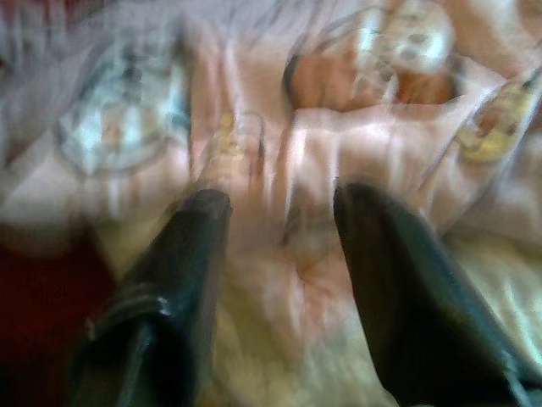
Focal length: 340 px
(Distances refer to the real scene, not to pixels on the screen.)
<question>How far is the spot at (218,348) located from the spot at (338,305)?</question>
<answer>10.9 centimetres</answer>
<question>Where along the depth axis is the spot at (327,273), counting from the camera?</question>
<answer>25.1 centimetres</answer>
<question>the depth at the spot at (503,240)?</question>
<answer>28.6 centimetres</answer>
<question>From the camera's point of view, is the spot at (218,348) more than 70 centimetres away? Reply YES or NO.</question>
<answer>NO</answer>
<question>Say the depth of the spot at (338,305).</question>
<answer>25.2 centimetres</answer>
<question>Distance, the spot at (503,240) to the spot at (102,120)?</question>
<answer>38.6 centimetres</answer>
